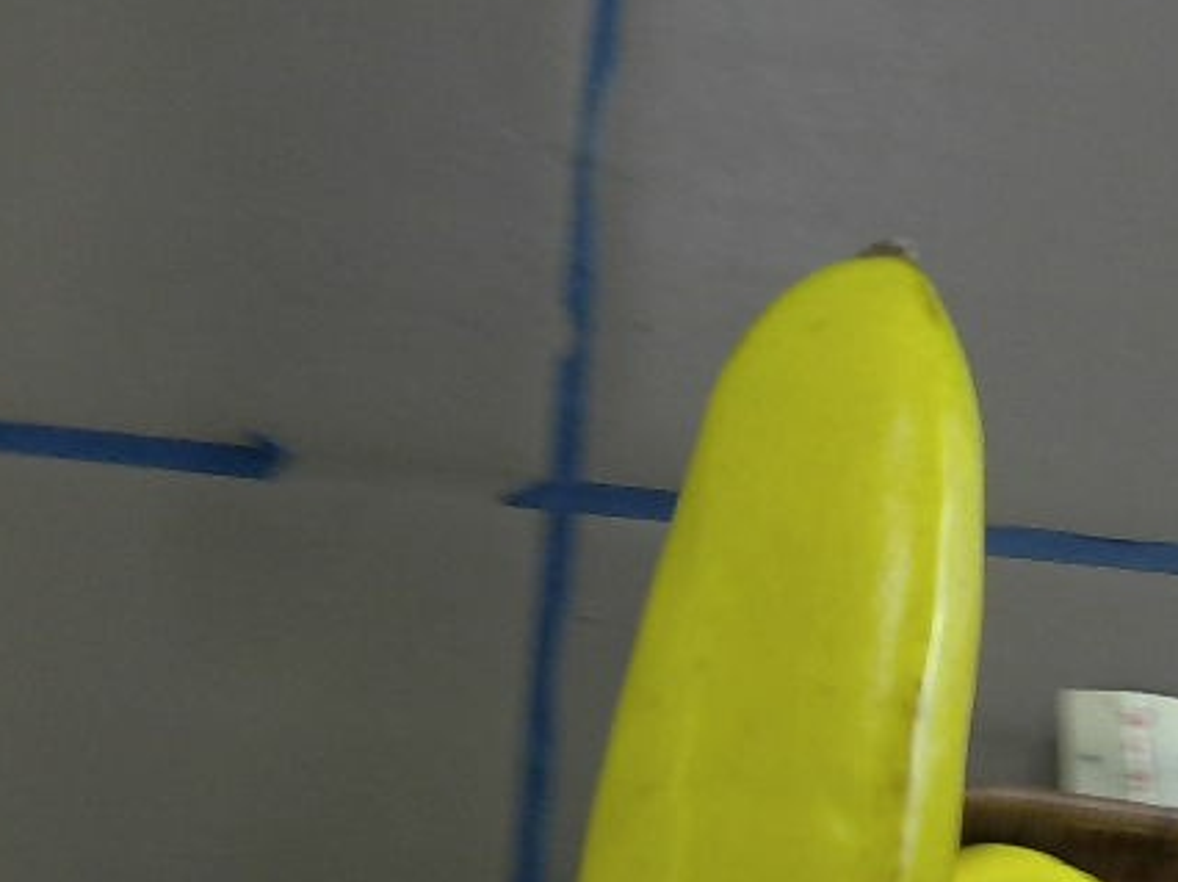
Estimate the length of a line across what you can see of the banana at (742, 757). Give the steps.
Physical size: about 3.7 cm
Opposite edges: (612, 740), (960, 786)
Size in the image = sqrt((960 - 612)^2 + (786 - 740)^2) = 351 px
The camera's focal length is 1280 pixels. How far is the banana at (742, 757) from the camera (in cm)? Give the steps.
Depth = focal length * physical size / size in the image = 1280 * 3.7 / 351 = 13.5 cm
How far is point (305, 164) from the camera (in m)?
0.42
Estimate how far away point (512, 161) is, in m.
0.42
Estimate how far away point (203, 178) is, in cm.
41.5
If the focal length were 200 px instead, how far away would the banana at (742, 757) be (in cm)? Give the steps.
Depth = focal length * physical size / size in the image = 200 * 3.7 / 351 = 2.1 cm
